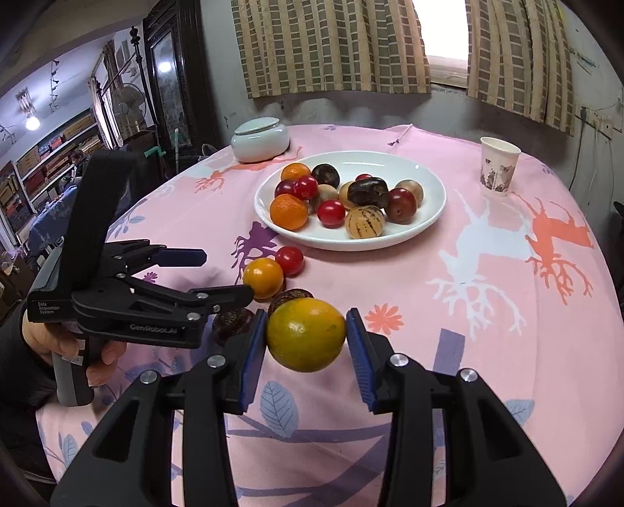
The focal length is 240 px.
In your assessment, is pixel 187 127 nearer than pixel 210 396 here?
No

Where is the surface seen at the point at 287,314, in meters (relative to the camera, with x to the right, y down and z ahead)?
(-0.010, 0.028, 0.109)

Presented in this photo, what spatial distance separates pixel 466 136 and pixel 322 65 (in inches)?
27.32

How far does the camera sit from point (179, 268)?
0.915 ft

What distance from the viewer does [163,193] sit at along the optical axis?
0.46 metres

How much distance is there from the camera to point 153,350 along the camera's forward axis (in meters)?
0.19

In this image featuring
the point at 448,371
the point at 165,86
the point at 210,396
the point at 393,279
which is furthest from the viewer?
the point at 165,86

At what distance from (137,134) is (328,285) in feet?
7.77

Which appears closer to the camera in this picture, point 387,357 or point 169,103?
point 387,357

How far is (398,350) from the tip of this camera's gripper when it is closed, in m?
0.09

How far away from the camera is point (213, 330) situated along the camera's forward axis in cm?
18.7

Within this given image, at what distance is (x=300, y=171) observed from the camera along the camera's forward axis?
12.81 inches

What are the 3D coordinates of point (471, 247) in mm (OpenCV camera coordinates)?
(183, -8, 226)

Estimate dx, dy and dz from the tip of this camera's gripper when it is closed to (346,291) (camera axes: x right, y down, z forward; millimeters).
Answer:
(33, -3, 89)

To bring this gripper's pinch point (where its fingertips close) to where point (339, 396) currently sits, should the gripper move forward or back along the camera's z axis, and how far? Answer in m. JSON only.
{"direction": "forward", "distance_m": 0.020}

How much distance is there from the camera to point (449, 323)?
0.562ft

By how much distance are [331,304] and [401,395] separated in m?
0.15

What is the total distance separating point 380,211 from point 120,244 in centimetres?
25.3

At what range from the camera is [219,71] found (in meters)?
1.10

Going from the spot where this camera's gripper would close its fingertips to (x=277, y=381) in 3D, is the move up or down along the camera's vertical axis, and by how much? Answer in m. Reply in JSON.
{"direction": "down", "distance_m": 0.060}

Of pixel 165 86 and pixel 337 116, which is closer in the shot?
pixel 337 116

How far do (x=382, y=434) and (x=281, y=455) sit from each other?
6.9cm

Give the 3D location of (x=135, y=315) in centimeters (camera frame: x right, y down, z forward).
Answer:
(-9.0, 3.2, 9.8)

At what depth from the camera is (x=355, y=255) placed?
0.815ft

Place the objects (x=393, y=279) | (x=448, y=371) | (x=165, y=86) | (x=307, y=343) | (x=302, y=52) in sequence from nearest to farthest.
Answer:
(x=307, y=343), (x=448, y=371), (x=393, y=279), (x=302, y=52), (x=165, y=86)

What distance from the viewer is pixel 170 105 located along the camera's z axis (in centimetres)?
120.2

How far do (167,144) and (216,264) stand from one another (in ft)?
5.65
